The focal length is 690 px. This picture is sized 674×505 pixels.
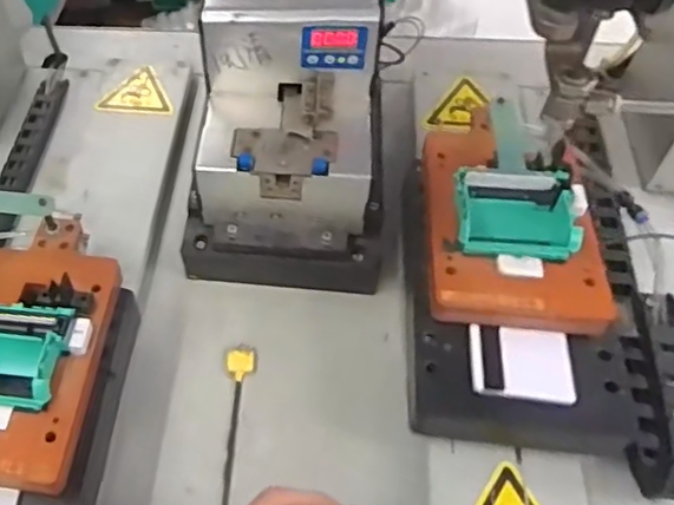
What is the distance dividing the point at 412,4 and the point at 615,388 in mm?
853

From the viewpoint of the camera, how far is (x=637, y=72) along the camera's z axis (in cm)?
66.6

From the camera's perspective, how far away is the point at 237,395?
0.496 meters

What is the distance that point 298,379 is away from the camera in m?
0.505

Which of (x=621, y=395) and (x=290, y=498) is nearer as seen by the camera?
(x=290, y=498)

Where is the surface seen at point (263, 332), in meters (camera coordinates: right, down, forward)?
(-0.057, 0.059, 0.522)

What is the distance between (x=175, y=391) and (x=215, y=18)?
0.871 feet

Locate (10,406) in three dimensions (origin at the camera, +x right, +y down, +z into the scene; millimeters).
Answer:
(-190, 90, 380)

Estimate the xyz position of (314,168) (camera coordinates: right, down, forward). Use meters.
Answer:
(-0.018, -0.058, 0.476)

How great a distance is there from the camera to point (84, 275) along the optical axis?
0.437m

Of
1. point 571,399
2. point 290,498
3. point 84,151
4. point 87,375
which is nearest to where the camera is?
point 290,498

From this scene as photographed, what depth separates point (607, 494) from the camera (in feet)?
1.597

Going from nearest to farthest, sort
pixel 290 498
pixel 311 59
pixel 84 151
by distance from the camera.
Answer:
1. pixel 290 498
2. pixel 311 59
3. pixel 84 151

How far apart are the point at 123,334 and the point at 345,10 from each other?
26.5cm

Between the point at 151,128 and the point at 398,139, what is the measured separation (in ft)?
0.741

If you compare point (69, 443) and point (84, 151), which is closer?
point (69, 443)

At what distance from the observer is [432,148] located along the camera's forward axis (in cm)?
52.1

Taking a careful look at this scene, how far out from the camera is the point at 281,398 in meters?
0.497

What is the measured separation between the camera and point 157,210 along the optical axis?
22.38 inches

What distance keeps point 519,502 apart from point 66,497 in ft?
0.877

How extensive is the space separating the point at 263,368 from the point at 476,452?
14.8 cm

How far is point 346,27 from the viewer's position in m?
0.469

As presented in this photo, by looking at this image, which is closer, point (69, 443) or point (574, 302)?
point (69, 443)
